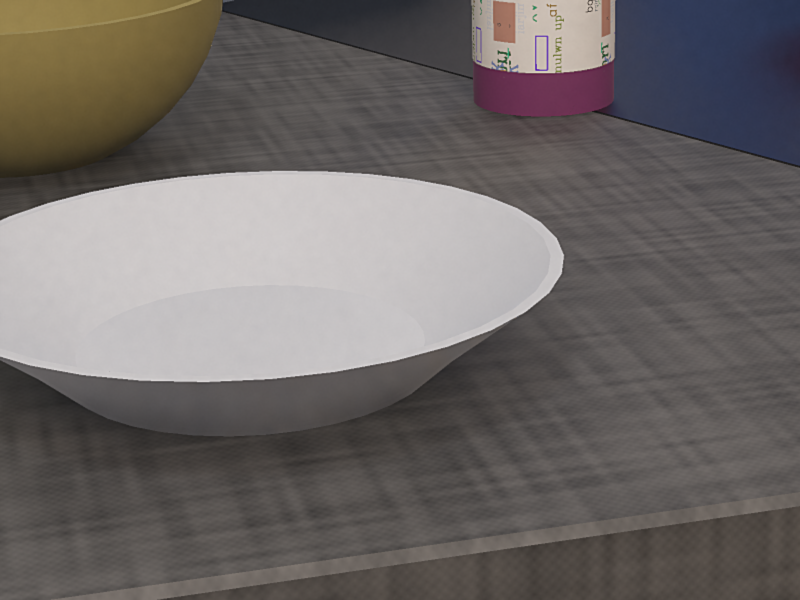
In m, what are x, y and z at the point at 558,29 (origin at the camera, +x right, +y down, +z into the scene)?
(0.053, -0.090, 0.636)

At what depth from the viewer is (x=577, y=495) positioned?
14.74 inches

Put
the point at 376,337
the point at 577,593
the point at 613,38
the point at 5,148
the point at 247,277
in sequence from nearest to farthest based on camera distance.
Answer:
the point at 577,593 → the point at 376,337 → the point at 247,277 → the point at 5,148 → the point at 613,38

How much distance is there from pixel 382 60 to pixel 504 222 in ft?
0.922

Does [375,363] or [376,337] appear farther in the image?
[376,337]

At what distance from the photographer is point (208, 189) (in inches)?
19.68

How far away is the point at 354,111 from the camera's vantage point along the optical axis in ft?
2.172

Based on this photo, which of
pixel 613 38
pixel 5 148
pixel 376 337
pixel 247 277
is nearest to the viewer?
pixel 376 337

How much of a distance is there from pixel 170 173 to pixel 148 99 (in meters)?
0.026

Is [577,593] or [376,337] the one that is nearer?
[577,593]

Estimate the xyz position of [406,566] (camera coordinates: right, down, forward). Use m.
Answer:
(0.001, 0.050, 0.354)

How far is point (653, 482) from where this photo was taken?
1.243ft

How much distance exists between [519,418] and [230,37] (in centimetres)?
40.5

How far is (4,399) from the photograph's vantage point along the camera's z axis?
428 mm

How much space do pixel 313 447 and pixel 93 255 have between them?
0.107 m

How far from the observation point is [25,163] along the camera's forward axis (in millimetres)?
582

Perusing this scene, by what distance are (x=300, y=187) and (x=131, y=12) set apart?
0.188m

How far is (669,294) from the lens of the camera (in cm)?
48.0

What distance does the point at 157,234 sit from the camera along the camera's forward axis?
1.605ft

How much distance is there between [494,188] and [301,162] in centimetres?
6.8

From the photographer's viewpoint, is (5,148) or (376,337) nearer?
(376,337)

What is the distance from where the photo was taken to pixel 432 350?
1.253 feet

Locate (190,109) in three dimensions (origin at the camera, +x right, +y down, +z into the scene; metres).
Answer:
(-0.074, -0.067, 0.671)
